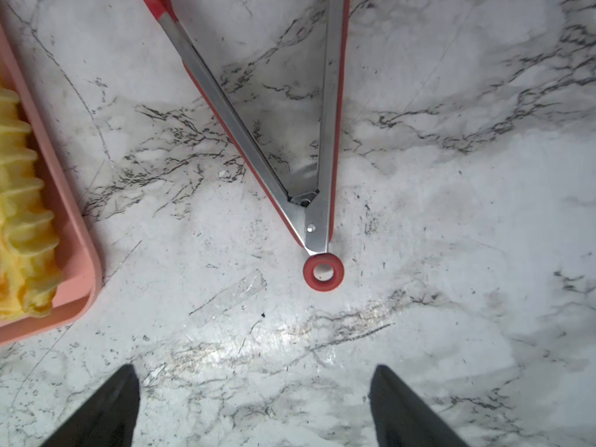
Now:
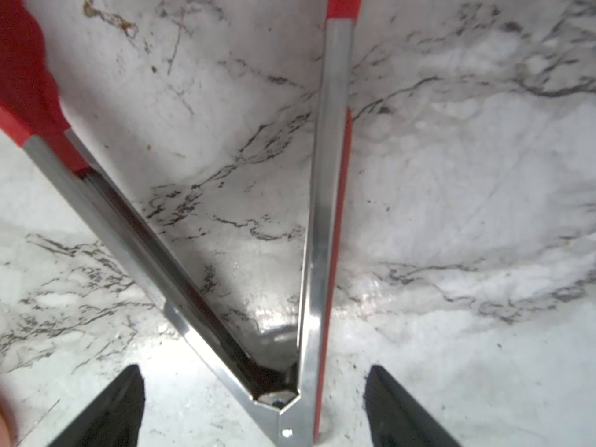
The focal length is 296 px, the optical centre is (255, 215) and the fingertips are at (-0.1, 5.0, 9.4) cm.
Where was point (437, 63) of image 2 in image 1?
out of view
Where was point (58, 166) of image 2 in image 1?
[177, 36]
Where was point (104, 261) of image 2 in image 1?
[186, 122]
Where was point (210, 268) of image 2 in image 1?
[258, 123]
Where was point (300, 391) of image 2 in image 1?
[320, 189]
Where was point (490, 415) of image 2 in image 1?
[459, 233]
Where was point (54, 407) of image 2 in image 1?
[136, 247]
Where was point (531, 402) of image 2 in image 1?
[489, 220]
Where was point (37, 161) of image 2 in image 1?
[165, 30]
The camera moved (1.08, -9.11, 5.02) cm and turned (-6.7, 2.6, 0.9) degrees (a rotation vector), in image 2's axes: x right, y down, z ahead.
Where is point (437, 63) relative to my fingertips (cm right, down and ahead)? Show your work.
Same point in image 1: out of view, so can't triangulate
Depth ≈ 9.1 cm
Right of the camera ≈ 5.7 cm
Down from the camera ≈ -4.4 cm
Offset = (right, down, depth) - fingertips = (5.7, -4.4, 9.1) - (-0.1, 5.0, 9.4) = (5.8, -9.4, -0.3) cm
Between the fingers? no
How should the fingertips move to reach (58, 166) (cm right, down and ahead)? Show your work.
Same point in image 1: (177, 36)
Lens distortion: small, but non-square pixels can throw off triangulation
Depth ≈ 8.8 cm
Right of the camera ≈ -5.8 cm
Down from the camera ≈ -1.3 cm
Offset = (right, down, depth) - fingertips = (-5.8, -1.3, 8.8) - (-0.1, 5.0, 9.4) = (-5.7, -6.3, -0.6) cm
Between the fingers? no
